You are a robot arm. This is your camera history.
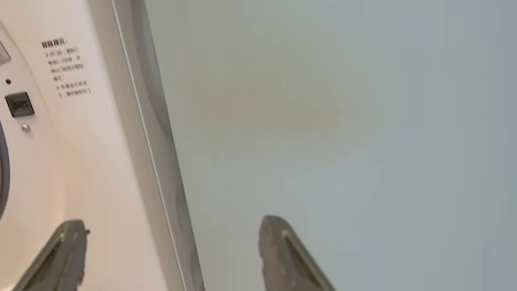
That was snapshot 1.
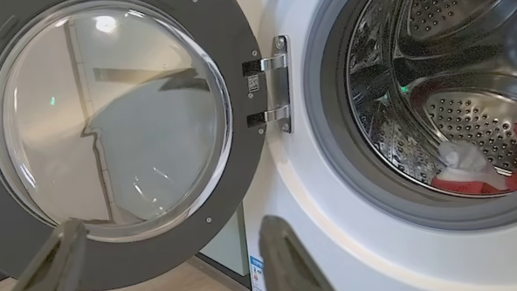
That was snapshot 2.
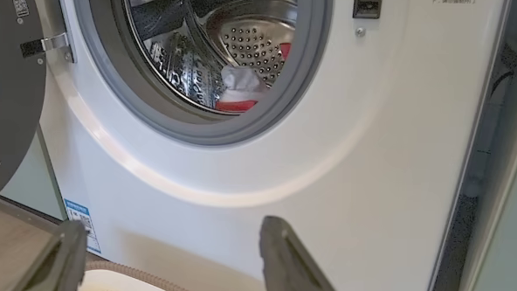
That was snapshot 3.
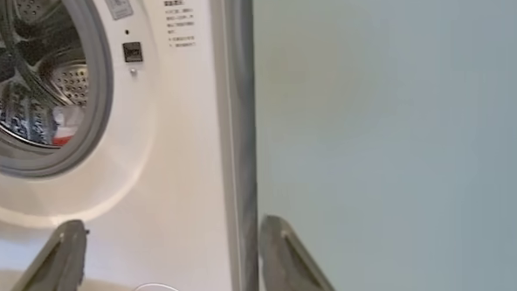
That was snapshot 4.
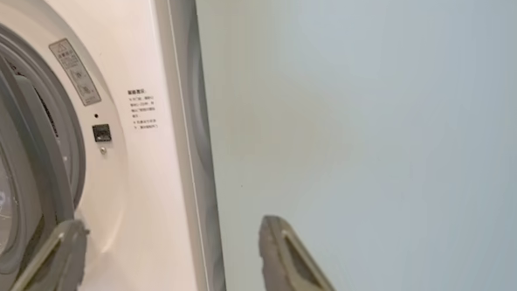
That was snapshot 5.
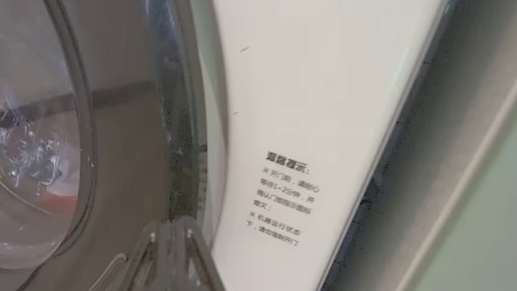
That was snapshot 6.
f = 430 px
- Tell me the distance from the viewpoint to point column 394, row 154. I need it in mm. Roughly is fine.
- Around 212 mm.
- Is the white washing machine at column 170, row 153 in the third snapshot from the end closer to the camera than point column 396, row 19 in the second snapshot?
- Yep.
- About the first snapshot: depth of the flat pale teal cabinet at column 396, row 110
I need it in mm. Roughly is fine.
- Around 359 mm.
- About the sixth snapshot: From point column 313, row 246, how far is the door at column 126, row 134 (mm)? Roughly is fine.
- Around 110 mm.
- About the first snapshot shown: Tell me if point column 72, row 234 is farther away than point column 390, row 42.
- Nope.
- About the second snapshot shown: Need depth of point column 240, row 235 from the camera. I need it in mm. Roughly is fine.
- Around 836 mm.
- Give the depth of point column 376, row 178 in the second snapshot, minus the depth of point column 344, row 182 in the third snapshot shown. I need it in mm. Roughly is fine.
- 159 mm.
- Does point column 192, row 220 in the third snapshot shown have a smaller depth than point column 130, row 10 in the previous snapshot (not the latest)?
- Nope.
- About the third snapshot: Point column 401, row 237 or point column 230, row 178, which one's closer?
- Point column 401, row 237.
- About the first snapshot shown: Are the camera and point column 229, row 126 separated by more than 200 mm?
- Yep.
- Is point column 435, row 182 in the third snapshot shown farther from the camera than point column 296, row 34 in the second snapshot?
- Nope.
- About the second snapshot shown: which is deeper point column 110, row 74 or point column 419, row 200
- Point column 419, row 200.
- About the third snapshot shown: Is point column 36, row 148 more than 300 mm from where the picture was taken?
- Yep.
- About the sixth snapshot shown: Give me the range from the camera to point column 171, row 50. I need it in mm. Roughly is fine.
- Around 189 mm.
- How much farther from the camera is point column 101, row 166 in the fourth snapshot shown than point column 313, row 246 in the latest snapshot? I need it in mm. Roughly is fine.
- 324 mm.
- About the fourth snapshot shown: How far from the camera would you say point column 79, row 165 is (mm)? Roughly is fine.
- Around 557 mm.
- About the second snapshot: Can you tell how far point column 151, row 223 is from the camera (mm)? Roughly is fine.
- Around 567 mm.
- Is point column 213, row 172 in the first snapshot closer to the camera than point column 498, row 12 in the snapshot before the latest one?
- Yep.
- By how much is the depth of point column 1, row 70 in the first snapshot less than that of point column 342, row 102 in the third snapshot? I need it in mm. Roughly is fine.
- 98 mm.
